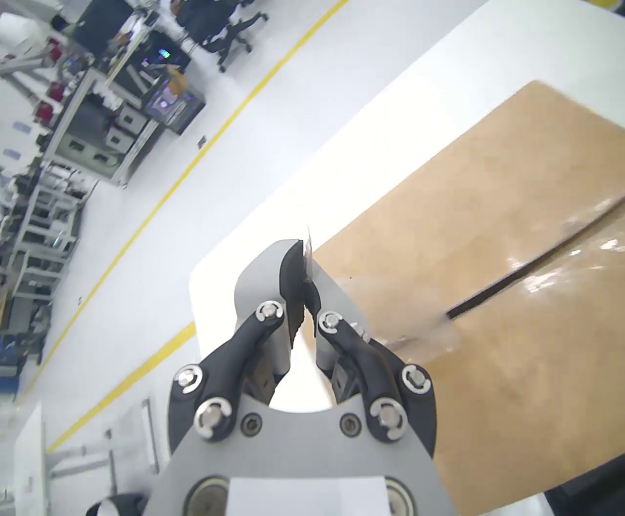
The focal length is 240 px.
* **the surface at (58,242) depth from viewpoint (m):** 3.405
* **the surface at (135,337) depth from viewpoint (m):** 1.903
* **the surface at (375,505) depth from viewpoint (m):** 0.045
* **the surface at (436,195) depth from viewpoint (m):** 0.204
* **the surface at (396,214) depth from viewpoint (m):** 0.219
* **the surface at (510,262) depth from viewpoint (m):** 0.163
